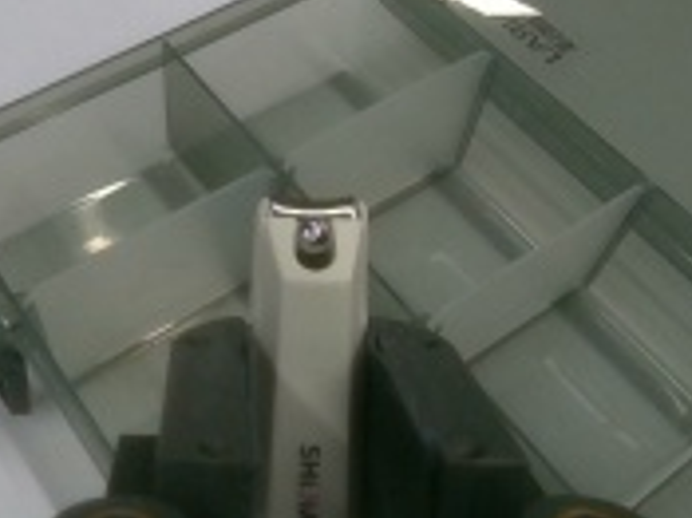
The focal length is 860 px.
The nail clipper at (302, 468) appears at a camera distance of 8.7 centimeters.
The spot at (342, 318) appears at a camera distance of 8.7 centimeters.
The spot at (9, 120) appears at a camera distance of 19.1 centimeters.
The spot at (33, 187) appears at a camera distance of 20.7 centimeters.
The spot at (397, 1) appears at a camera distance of 24.0 centimeters.
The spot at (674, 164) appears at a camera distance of 26.0 centimeters.
